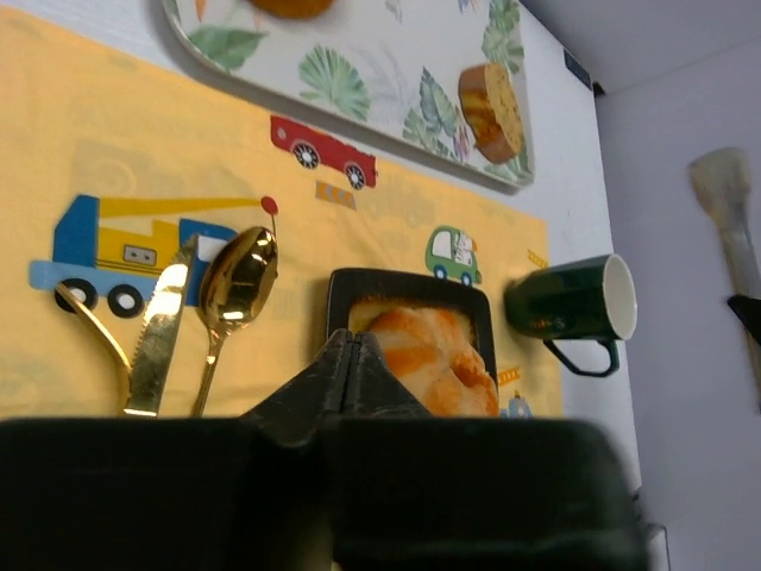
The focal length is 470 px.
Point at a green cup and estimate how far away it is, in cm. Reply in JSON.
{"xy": [577, 300], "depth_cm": 44.4}
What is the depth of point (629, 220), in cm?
82.2
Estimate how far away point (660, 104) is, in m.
0.800
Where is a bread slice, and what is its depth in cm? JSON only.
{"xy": [488, 95], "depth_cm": 48.3}
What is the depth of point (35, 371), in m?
0.215
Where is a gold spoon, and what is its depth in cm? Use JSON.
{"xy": [236, 286], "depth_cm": 26.5}
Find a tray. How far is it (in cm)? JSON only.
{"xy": [378, 64], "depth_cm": 40.8}
